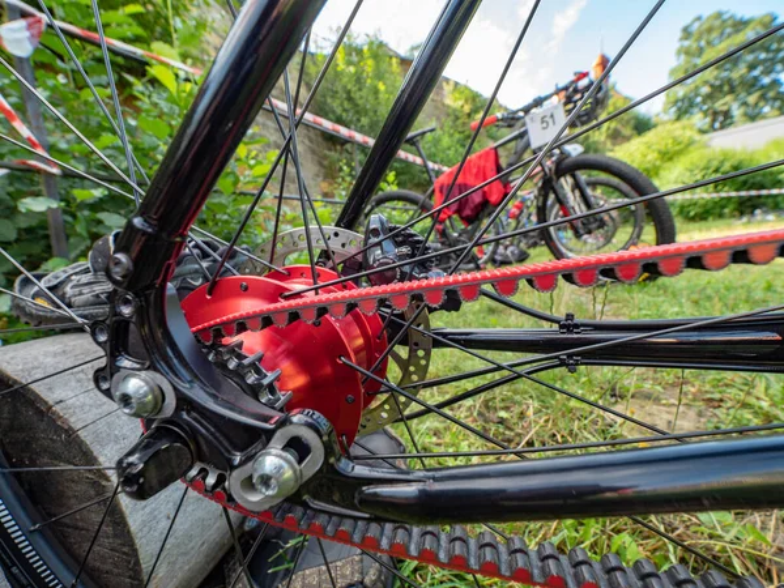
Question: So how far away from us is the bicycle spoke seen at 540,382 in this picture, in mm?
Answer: 255

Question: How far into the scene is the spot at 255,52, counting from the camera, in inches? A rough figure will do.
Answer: 8

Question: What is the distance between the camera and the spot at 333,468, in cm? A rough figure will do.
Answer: 23

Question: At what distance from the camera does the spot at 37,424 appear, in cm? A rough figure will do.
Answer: 34

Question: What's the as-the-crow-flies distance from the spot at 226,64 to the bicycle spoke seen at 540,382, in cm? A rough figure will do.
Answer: 22

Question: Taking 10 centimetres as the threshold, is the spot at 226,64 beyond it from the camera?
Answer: Yes

